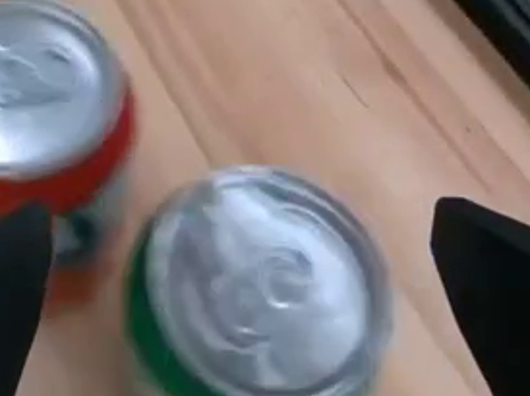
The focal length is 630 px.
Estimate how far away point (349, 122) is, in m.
0.310
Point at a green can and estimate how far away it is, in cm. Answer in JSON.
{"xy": [250, 308], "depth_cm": 13.4}
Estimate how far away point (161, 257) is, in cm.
13.9
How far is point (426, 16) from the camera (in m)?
0.352
